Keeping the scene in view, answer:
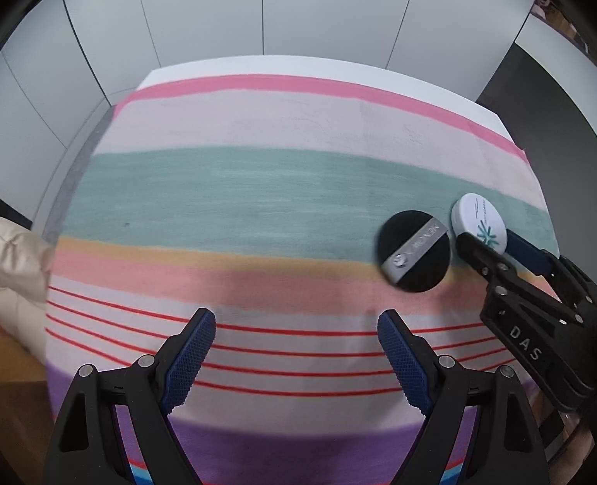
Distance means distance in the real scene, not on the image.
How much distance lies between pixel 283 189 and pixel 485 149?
9.89 inches

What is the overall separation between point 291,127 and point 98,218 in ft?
0.576

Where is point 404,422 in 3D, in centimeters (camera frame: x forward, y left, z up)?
(10.8, -6.9, -11.4)

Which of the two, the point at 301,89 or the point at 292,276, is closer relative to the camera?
the point at 292,276

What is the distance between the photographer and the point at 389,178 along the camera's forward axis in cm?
16.9

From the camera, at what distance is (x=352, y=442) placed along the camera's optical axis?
0.104 metres

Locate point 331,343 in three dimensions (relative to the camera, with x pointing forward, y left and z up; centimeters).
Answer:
(12.6, -1.9, -5.7)

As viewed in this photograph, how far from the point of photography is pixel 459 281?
14.4 cm

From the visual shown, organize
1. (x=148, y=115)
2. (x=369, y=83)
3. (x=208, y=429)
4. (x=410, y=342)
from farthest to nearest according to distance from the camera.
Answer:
(x=369, y=83) → (x=148, y=115) → (x=208, y=429) → (x=410, y=342)

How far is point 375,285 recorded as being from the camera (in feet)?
0.456

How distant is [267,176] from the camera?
0.161m

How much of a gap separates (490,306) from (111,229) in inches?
9.44

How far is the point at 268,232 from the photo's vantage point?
146 mm

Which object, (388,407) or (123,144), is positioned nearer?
(388,407)

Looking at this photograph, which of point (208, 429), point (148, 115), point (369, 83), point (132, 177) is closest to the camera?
point (208, 429)

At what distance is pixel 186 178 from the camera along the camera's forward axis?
15.7 cm

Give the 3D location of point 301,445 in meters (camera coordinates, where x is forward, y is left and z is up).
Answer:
(0.102, -0.002, -0.119)

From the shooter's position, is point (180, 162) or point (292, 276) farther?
point (180, 162)

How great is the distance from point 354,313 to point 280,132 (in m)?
0.145

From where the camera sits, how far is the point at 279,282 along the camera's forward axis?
0.446 feet

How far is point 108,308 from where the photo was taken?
0.390ft

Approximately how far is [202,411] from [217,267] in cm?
8.9

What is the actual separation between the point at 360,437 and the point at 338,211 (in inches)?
5.79
